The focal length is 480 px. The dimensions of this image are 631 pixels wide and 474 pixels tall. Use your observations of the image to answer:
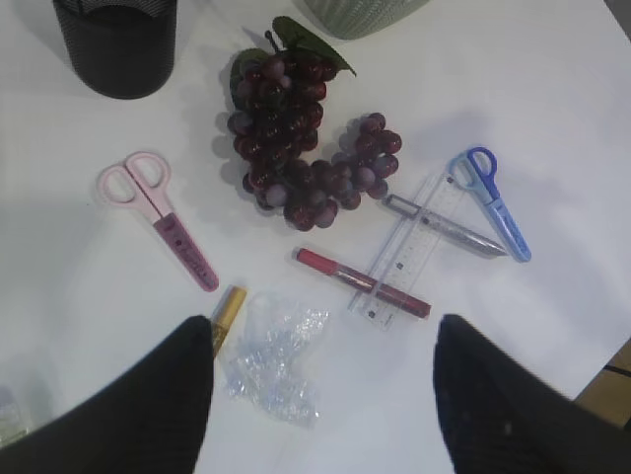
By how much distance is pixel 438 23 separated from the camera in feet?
1.674

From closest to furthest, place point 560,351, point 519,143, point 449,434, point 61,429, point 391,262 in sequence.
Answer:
point 61,429
point 449,434
point 391,262
point 560,351
point 519,143

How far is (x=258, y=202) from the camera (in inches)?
15.85

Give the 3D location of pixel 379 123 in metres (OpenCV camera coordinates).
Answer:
(0.057, -0.087, 0.436)

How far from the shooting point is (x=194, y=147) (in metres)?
0.401

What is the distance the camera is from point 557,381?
468 mm

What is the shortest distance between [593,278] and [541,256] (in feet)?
0.217

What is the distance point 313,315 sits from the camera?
1.327 ft

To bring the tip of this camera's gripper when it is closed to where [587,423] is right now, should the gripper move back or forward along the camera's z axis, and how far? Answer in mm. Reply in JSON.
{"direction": "back", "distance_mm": 46}

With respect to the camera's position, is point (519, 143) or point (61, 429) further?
point (519, 143)

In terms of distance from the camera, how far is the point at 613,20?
59.7cm

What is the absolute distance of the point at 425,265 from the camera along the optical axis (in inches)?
17.61

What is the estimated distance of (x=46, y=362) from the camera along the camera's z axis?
1.107 ft

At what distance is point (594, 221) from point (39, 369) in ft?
1.740

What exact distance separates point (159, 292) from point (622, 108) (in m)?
0.550

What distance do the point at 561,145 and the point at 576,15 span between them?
17.3 cm

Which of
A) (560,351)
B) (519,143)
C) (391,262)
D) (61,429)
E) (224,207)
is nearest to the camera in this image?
(61,429)

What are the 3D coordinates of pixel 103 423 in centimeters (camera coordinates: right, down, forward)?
(-3.2, 3.0, 7.3)

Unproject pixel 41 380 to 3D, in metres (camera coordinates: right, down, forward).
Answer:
(-0.187, 0.109, 0.335)

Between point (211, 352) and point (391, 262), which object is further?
point (391, 262)

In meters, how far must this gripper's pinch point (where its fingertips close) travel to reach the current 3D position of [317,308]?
0.289

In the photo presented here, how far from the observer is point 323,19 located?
0.452 meters

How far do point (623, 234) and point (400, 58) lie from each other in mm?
309

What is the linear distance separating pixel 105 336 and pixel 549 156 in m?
0.460

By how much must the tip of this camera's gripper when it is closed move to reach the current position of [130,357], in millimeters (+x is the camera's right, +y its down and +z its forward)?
(-137, 67, 234)

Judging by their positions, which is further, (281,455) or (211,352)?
(281,455)

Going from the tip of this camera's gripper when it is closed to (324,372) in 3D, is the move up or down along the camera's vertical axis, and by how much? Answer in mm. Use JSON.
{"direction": "down", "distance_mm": 92}
